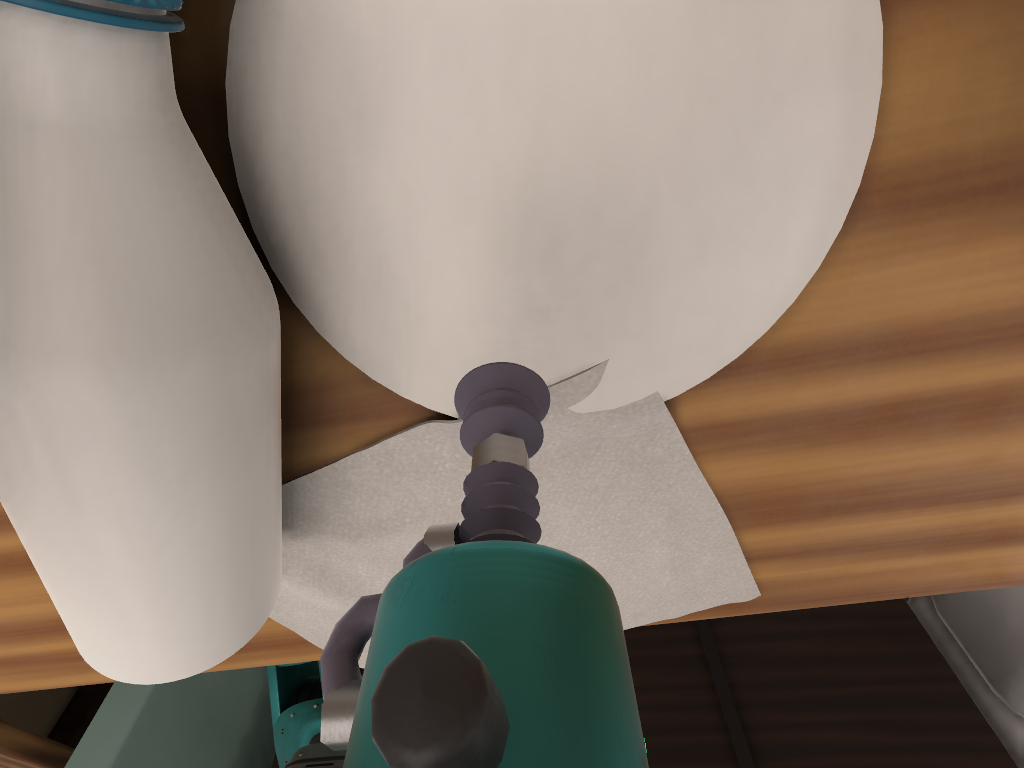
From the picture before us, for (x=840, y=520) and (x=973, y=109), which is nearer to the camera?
(x=973, y=109)

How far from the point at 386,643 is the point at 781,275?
15.1 centimetres

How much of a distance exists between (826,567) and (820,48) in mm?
267

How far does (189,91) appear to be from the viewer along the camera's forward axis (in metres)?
0.130

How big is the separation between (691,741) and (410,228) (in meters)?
1.435

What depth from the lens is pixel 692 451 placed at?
21.6cm

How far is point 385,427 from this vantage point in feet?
0.675

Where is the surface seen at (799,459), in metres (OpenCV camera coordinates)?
(0.132, 0.035, 0.220)

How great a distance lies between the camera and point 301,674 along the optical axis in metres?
0.747

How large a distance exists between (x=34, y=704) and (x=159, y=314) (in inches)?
93.02

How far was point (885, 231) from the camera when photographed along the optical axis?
0.155 metres

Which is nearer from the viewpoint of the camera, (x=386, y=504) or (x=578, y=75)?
(x=578, y=75)

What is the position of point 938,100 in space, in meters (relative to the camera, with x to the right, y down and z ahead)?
(0.118, -0.078, 0.132)

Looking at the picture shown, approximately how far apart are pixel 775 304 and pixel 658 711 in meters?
1.387

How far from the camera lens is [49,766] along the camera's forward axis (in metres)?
1.098

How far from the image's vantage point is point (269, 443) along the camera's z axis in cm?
15.8

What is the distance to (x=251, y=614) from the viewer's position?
19.5cm

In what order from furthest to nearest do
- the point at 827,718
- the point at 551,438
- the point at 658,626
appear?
1. the point at 658,626
2. the point at 827,718
3. the point at 551,438

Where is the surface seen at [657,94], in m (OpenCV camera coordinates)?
(0.037, -0.073, 0.120)

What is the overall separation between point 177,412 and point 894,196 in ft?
0.698

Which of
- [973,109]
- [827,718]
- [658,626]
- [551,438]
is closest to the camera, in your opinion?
[973,109]

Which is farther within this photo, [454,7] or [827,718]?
[827,718]

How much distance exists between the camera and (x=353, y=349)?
170 millimetres
